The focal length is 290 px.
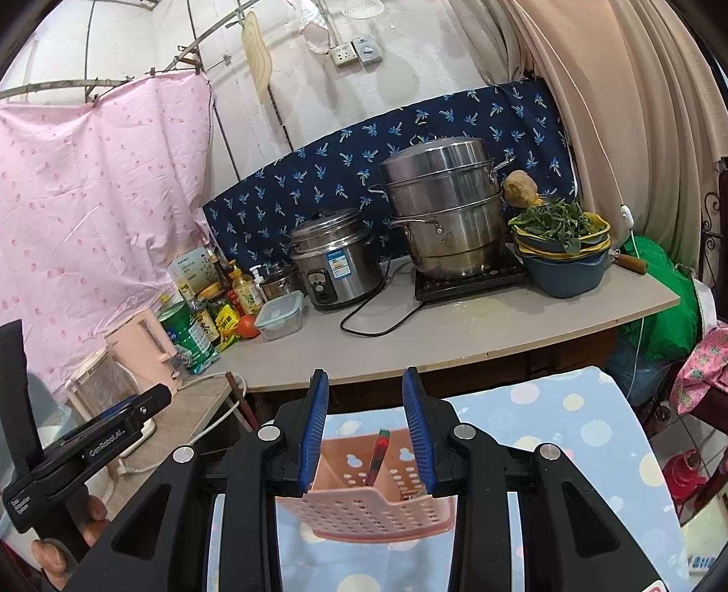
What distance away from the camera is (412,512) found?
22.1cm

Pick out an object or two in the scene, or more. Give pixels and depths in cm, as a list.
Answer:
- red-green chopstick [379,452]: 17.2 cm

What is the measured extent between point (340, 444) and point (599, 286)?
0.638 meters

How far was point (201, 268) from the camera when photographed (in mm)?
1078

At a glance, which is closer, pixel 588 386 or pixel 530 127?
pixel 588 386

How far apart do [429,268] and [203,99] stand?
122.7 centimetres

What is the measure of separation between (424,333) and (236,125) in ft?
3.809

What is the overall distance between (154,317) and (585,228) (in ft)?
3.302

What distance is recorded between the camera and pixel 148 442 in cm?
45.7

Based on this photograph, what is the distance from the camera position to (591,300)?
1.556 ft

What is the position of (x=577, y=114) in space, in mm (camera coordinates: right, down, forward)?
(657, -572, 573)

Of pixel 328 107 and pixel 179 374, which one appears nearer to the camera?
pixel 179 374

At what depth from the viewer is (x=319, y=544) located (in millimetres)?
269

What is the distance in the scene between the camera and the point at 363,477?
11.42 inches

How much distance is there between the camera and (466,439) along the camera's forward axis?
71mm

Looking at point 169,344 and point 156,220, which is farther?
point 156,220

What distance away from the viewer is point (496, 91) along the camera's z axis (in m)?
0.716

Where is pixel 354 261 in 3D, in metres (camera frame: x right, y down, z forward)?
(-0.027, -0.096, 0.809)
